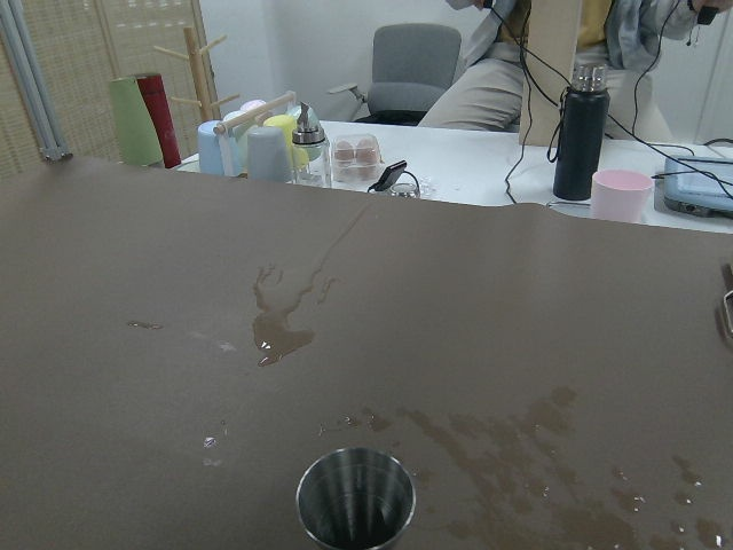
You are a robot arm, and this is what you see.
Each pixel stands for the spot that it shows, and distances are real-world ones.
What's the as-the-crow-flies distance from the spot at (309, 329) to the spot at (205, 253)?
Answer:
approximately 210 mm
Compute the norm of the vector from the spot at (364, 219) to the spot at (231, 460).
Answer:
approximately 389 mm
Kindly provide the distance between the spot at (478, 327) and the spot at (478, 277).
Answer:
approximately 86 mm
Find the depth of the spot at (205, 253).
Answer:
approximately 631 mm
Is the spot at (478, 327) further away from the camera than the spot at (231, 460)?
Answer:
yes
